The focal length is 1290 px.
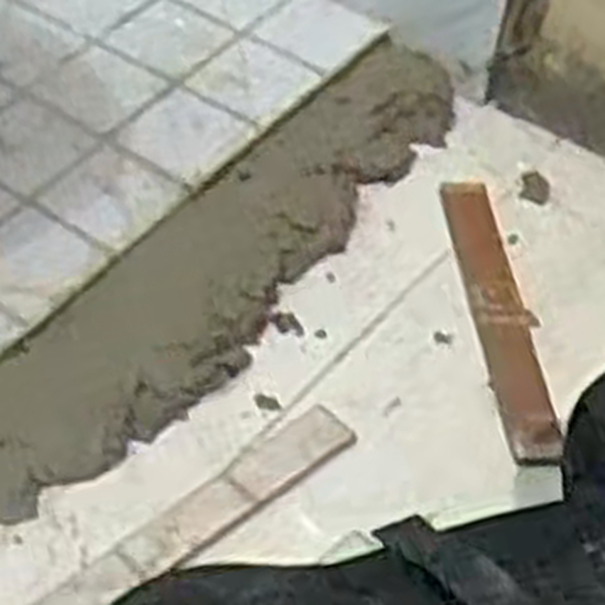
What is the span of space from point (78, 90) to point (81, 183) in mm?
116

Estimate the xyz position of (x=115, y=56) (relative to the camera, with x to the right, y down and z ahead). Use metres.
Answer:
(-0.144, -0.190, 0.991)

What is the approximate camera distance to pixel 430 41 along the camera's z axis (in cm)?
103.0

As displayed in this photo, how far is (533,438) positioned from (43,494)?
0.30 m

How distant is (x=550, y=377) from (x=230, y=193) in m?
0.25

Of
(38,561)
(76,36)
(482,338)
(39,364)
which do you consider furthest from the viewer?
(76,36)

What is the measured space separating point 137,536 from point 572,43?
1.592 ft

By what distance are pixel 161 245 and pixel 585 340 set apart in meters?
0.29

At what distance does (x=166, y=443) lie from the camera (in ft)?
2.55

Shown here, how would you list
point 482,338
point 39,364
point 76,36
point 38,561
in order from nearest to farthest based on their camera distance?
point 38,561, point 39,364, point 482,338, point 76,36

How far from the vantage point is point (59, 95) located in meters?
0.96

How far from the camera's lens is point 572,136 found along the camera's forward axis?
3.309ft

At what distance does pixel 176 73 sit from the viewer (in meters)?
1.01

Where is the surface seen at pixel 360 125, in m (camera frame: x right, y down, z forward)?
(0.042, -0.132, 0.985)

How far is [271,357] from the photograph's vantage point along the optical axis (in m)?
0.83

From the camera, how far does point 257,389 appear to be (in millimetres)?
814

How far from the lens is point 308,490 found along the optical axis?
771 mm

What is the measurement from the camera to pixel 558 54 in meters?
0.97

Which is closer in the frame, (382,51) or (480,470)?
(480,470)

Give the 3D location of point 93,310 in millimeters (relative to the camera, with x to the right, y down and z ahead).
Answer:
(-135, 5, 826)

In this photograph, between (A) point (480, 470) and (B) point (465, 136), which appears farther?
(B) point (465, 136)

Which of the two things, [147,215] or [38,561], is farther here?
[147,215]

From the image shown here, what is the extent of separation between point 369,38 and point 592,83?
17.2 centimetres
